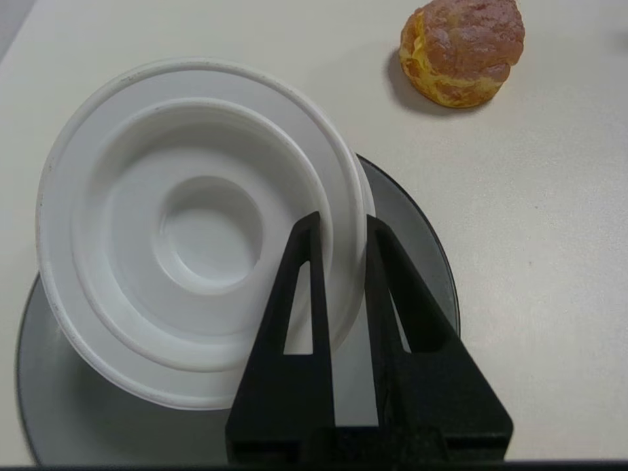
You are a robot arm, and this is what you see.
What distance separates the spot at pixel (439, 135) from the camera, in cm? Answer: 27.9 cm
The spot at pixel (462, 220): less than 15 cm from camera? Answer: no
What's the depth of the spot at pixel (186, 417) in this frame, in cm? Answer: 21.3 cm
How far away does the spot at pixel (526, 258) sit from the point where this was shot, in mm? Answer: 241 mm
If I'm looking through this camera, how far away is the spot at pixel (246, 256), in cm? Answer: 14.9 cm
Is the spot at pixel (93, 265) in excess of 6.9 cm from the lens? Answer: yes
